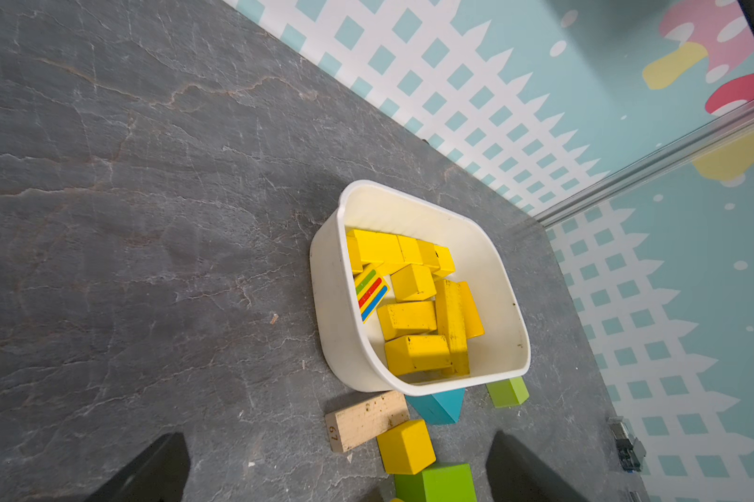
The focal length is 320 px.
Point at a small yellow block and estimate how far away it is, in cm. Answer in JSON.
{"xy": [407, 450], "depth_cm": 23.1}
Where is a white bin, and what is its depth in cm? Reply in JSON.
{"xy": [375, 208], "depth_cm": 29.5}
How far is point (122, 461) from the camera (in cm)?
15.7
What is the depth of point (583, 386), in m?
0.549
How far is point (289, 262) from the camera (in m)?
0.267
